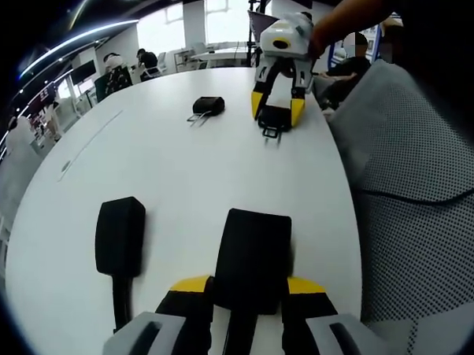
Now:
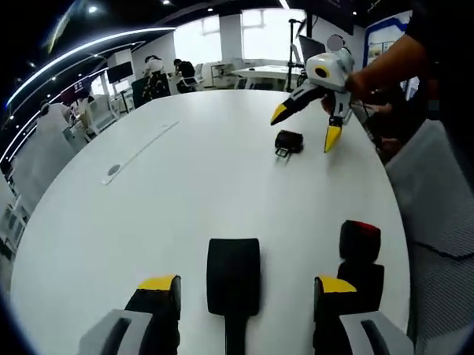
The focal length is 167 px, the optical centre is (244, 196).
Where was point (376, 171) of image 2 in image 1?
[312, 123]
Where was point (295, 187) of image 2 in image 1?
[201, 147]
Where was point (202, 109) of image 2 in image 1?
[145, 95]
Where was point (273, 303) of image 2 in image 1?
[155, 263]
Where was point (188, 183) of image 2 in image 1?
[112, 162]
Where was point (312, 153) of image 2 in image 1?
[233, 114]
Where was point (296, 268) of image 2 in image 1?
[181, 225]
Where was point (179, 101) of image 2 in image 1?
[129, 92]
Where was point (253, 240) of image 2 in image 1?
[131, 196]
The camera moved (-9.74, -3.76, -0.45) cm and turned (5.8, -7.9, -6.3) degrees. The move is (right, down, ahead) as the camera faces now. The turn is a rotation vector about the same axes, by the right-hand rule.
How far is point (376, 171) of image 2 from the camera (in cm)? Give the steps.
In image 1: (312, 123)
Lens distortion: too large to triangulate
Estimated depth ≈ 25.8 cm
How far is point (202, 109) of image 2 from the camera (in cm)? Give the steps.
In image 1: (145, 95)
Lens distortion: too large to triangulate
Estimated depth ≈ 50.0 cm
